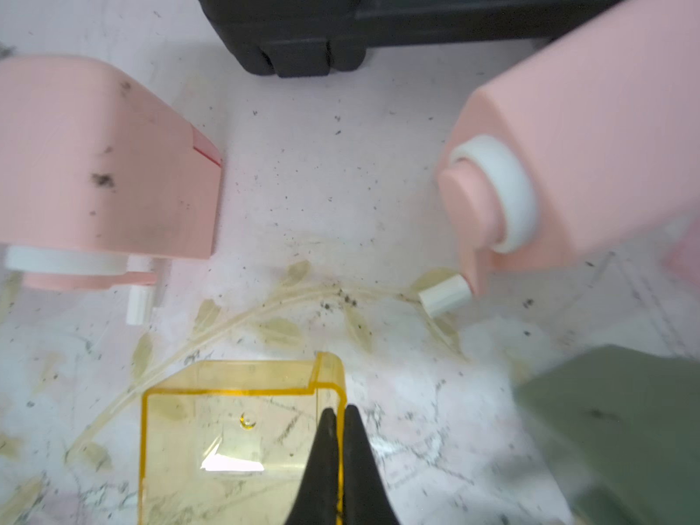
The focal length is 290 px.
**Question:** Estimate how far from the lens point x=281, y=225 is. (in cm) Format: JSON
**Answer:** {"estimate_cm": 16.2}

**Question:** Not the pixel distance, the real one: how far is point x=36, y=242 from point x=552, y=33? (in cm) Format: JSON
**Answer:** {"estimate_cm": 21.0}

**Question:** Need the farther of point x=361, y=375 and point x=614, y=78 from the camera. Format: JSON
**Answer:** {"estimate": "point x=361, y=375"}

